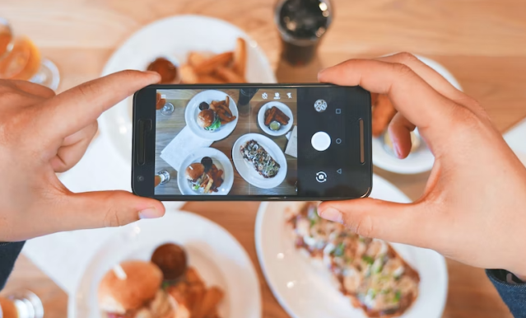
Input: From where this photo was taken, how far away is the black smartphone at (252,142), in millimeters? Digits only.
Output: 318
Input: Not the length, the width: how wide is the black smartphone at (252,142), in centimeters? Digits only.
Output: 7.1
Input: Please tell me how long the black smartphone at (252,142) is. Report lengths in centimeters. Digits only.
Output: 14.7
